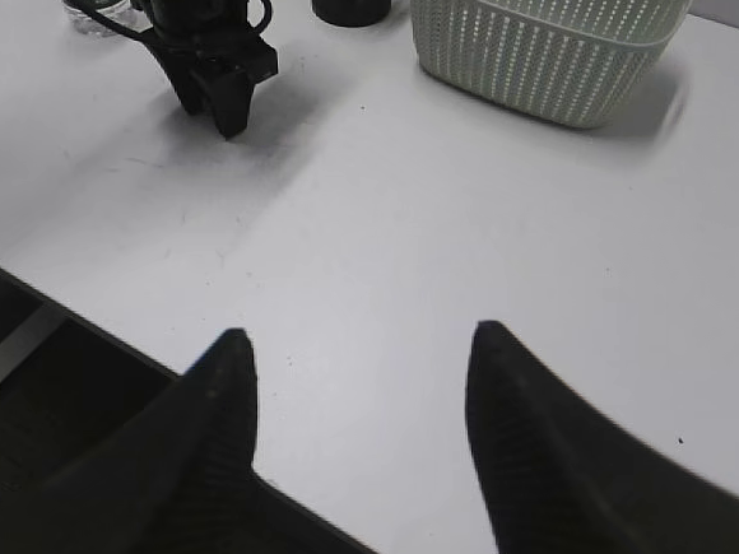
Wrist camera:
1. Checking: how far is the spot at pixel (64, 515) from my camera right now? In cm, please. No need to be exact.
7 centimetres.
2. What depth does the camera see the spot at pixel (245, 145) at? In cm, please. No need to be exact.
47 centimetres.
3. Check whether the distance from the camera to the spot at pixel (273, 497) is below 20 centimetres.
No.
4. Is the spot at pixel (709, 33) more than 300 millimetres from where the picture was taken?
Yes.
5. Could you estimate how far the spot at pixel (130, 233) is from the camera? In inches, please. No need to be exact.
17 inches.
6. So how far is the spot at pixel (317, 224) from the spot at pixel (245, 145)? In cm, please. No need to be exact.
10 centimetres.
